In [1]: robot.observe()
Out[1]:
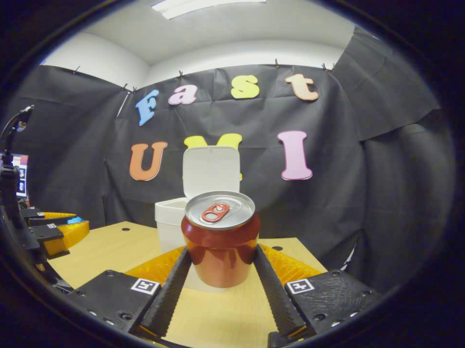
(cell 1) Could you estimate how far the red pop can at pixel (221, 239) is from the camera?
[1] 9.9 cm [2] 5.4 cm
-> 1
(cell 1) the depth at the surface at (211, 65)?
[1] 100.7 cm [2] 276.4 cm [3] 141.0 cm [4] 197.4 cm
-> 1
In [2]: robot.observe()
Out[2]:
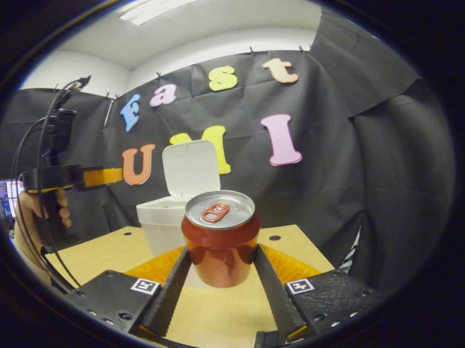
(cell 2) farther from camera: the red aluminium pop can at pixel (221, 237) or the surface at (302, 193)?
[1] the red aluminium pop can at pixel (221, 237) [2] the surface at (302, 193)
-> 2
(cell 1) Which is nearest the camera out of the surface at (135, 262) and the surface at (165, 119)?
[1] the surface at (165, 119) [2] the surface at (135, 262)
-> 2
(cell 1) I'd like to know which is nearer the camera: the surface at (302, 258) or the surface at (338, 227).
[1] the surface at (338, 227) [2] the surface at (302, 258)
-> 2
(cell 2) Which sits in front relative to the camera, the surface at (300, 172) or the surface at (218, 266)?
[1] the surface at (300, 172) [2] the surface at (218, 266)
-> 2
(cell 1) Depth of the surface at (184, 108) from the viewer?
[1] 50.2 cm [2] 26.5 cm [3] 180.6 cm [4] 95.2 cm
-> 4
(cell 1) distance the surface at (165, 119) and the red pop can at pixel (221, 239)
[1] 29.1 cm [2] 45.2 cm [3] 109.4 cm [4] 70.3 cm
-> 3
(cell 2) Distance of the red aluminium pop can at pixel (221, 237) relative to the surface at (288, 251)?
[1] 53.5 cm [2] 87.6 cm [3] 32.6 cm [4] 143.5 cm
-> 1
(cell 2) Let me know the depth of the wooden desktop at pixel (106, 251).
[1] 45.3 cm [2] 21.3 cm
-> 1
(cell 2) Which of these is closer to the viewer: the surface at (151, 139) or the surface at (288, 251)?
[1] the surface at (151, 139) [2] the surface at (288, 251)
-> 2
